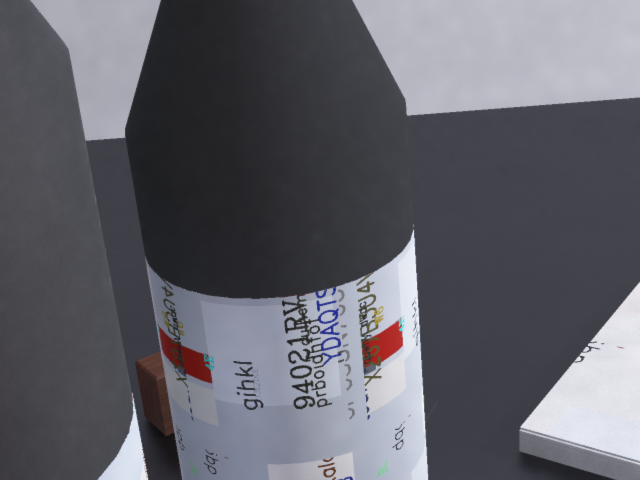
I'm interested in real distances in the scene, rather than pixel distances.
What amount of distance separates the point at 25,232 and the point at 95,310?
0.029m

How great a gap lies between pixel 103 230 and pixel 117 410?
485 mm

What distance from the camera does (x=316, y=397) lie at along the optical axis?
0.318m

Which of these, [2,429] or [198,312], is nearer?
[2,429]

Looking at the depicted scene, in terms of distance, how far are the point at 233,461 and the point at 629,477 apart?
0.194 meters

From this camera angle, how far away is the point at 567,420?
1.581 ft

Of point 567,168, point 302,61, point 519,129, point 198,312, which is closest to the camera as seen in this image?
point 302,61

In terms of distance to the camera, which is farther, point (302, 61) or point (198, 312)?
point (198, 312)

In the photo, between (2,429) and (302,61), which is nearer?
(2,429)

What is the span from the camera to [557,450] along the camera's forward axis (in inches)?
18.64

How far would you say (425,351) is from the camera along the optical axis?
0.560 m

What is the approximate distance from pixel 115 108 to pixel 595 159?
0.354m

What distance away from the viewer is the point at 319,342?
0.311m

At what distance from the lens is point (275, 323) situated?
0.307 m

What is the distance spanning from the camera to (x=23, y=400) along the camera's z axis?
0.696ft

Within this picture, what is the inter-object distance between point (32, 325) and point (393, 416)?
148mm

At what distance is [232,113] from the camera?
0.947 feet

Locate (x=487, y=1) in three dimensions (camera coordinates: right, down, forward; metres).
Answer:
(0.119, -0.169, 0.846)

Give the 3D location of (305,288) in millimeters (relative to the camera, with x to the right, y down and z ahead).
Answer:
(-4, 12, 304)

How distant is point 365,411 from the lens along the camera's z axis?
32.6 cm

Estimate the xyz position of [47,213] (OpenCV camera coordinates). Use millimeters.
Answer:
(-48, -5, 209)

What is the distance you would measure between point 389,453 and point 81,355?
0.137 m

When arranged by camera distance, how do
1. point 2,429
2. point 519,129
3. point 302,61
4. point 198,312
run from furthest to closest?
1. point 519,129
2. point 198,312
3. point 302,61
4. point 2,429
